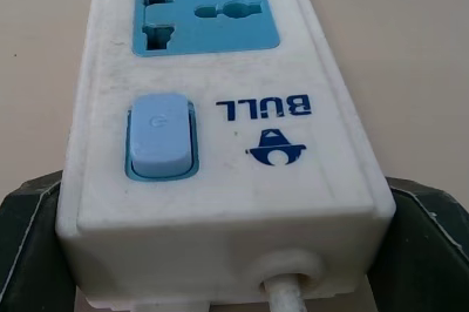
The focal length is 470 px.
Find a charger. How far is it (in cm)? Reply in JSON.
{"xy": [225, 183], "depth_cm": 7.6}
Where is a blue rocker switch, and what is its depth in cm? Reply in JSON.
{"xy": [160, 148], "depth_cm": 7.8}
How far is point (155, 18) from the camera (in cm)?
10.9
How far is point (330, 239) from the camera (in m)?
0.08
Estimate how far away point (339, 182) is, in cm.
7.5
